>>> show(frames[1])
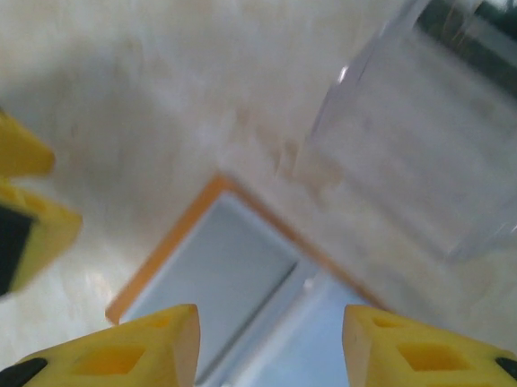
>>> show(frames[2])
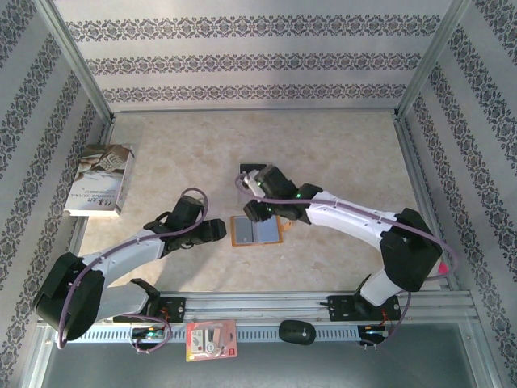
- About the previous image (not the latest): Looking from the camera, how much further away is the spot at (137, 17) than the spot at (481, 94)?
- 1.7 inches
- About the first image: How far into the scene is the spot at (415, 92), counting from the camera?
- 8.1 inches
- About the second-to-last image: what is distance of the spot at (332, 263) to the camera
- 7.7 inches
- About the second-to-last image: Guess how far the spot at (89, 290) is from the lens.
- 8.4 inches
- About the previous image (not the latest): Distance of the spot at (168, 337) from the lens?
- 2.8 inches
